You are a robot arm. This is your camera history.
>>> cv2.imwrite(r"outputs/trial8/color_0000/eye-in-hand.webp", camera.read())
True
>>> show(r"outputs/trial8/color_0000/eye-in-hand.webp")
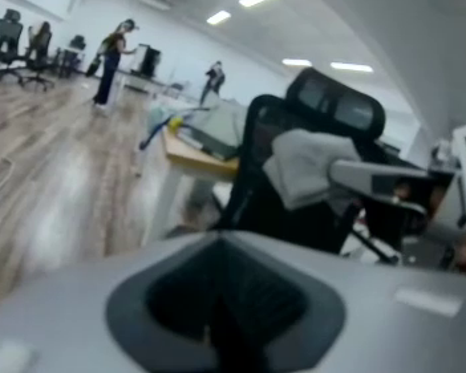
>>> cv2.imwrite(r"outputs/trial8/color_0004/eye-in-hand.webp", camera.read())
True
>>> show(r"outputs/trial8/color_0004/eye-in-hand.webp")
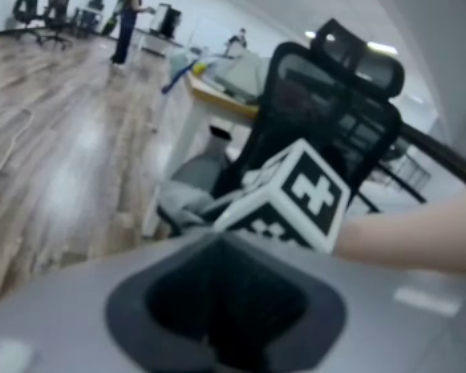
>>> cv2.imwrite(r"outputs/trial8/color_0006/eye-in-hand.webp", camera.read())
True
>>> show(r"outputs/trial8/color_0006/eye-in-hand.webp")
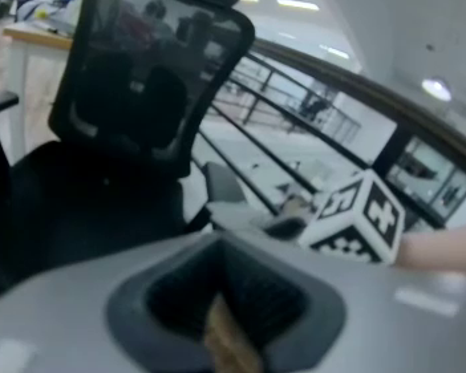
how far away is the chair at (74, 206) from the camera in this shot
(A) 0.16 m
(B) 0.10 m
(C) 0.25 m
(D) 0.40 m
(D) 0.40 m
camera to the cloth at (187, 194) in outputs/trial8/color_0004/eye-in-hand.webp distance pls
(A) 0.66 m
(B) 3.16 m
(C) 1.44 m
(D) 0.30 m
(D) 0.30 m
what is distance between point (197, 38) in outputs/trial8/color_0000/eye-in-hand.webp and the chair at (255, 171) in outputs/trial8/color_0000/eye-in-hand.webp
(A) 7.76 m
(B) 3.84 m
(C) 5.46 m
(C) 5.46 m
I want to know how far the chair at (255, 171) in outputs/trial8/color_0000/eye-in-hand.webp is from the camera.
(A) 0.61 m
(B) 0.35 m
(A) 0.61 m
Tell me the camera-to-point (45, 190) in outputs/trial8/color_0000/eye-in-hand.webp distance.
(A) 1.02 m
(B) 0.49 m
(A) 1.02 m
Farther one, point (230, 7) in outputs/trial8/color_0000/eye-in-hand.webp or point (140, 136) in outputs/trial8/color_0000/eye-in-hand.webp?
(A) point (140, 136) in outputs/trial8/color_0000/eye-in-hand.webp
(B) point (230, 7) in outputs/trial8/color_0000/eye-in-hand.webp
(B) point (230, 7) in outputs/trial8/color_0000/eye-in-hand.webp
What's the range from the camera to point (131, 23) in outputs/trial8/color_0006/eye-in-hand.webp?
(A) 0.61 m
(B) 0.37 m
(B) 0.37 m
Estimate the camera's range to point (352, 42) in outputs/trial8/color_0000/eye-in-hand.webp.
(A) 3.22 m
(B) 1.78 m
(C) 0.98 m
(A) 3.22 m
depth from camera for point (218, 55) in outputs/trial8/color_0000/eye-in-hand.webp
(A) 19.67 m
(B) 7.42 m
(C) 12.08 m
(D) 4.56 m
(D) 4.56 m
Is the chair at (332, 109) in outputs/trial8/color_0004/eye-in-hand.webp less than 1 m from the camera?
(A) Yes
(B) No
(A) Yes
